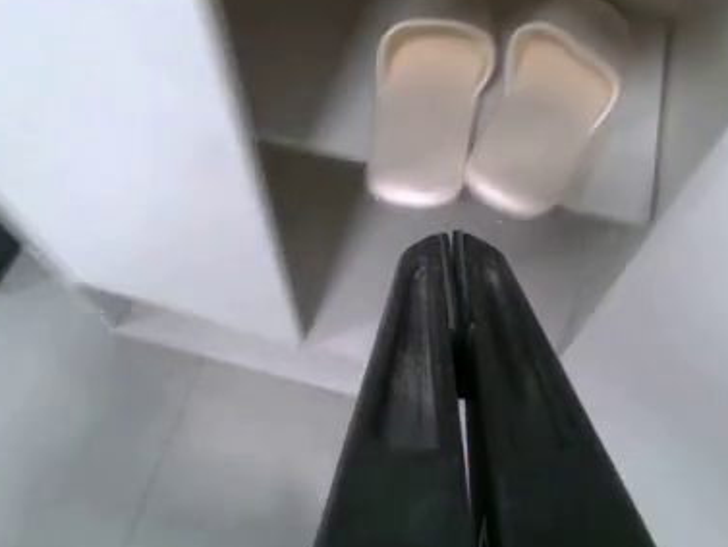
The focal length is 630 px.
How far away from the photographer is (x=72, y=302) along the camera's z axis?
0.857m

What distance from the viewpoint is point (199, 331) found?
807mm

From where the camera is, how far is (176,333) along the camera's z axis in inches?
31.98

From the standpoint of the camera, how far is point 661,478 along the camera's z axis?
661 millimetres

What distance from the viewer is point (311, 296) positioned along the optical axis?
687mm

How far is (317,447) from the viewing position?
0.735 metres
